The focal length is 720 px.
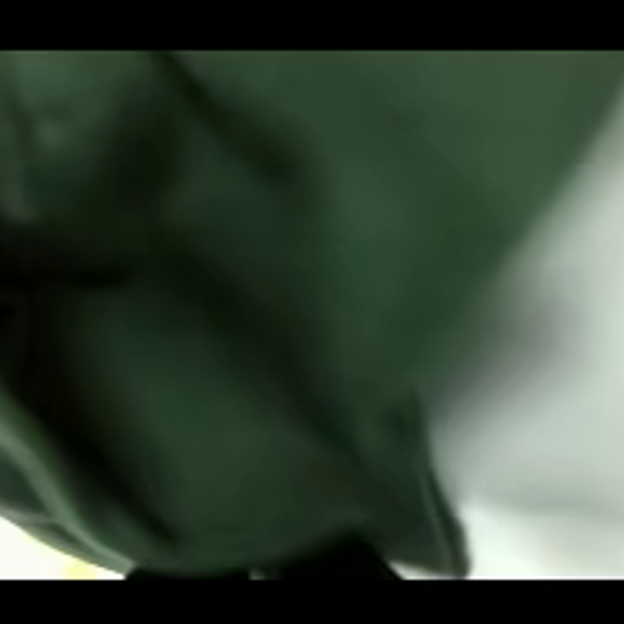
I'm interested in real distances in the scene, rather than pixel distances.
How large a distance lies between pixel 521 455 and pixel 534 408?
1.2cm

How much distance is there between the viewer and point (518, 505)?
151 millimetres

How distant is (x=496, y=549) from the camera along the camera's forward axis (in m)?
0.159

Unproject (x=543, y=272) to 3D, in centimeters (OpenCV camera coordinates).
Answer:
(4.0, -0.7, 12.9)

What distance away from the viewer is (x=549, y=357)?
0.134 metres

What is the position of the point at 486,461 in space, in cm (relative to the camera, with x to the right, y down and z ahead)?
(3.6, 3.1, 15.0)

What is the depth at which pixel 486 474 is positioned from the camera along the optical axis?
0.497 feet

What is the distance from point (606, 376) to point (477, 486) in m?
0.040

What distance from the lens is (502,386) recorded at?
142 millimetres

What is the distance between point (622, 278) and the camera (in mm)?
120

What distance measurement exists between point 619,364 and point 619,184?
0.030m

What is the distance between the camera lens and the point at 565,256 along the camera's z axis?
125mm

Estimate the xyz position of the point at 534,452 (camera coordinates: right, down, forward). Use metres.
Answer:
(0.043, 0.027, 0.143)

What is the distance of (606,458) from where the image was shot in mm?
135

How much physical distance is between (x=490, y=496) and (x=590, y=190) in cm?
6.8

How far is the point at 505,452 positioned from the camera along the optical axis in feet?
0.482

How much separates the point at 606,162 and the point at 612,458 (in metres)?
0.054
